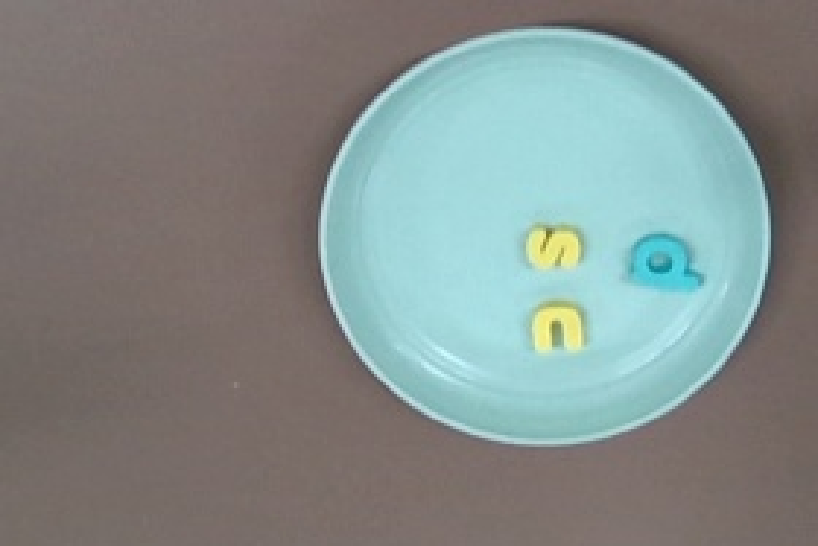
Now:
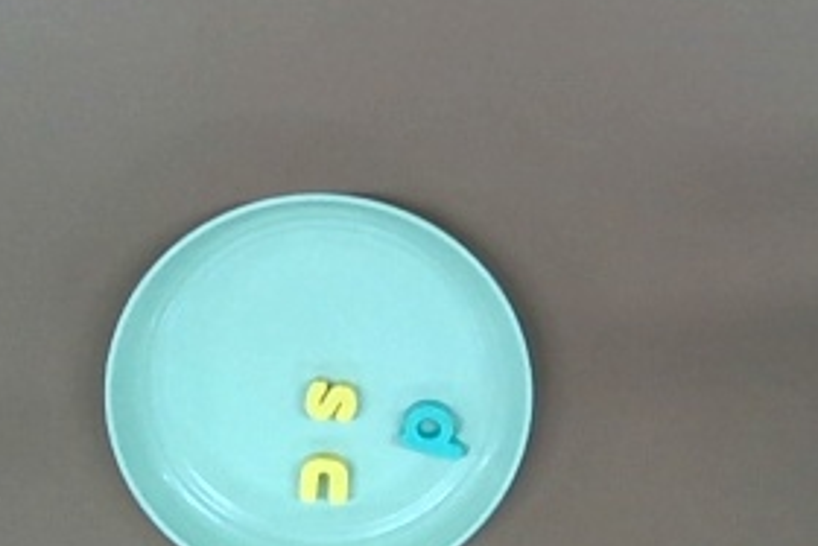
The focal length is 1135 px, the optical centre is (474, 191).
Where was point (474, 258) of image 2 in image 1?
[686, 74]
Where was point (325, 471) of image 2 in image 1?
[557, 319]
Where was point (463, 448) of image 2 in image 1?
[698, 278]
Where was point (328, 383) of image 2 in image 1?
[548, 230]
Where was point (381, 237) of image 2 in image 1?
[582, 68]
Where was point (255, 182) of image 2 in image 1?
[439, 29]
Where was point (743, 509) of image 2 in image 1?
out of view
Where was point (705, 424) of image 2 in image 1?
out of view
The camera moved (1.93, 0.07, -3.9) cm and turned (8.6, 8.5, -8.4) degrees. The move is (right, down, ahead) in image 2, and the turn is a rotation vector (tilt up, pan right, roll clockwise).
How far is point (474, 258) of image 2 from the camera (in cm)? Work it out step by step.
In image 1: (686, 74)
Lens distortion: small
Without the rotation = (686, 74) rotated by (-8.6, -8.5, 8.4) degrees = (517, 264)
Disparity in x = 517 - 474 = 43 px
Pixels from centre = 517 - 474 = 43 px
Depth = (focal length * move right - pixels from centre * move ahead) / disparity = (1135 * 1.93 - 43 * (-3.9)) / 43 = (2190.55 - (-167.7)) / 43 = 2358.25 / 43 = 54.8 cm
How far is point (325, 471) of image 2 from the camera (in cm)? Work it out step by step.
In image 1: (557, 319)
Lens distortion: small
Without the rotation = (557, 319) rotated by (-8.6, -8.5, 8.4) degrees = (356, 495)
Disparity in x = 356 - 325 = 31 px
Pixels from centre = 356 - 474 = -118 px
Depth = (focal length * move right - pixels from centre * move ahead) / disparity = (1135 * 1.93 - (-118) * (-3.9)) / 31 = (2190.55 - 460.2) / 31 = 1730.35 / 31 = 55.8 cm
